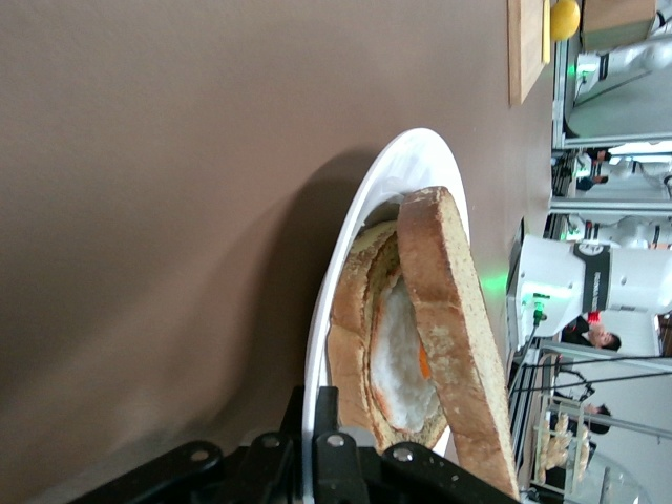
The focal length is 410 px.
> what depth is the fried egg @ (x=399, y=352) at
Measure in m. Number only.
0.18
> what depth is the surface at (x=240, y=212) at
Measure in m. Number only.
0.15
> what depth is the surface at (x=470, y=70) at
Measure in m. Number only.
0.40
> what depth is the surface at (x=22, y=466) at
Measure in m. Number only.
0.09
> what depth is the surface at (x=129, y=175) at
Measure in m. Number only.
0.11
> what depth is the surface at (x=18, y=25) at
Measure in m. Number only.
0.09
